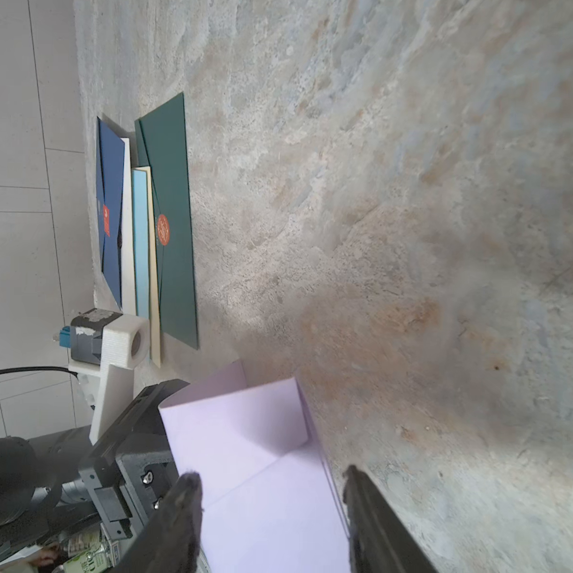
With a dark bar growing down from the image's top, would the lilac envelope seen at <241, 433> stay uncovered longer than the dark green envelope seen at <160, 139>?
Yes.
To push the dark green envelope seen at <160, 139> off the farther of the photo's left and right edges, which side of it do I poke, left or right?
Left.
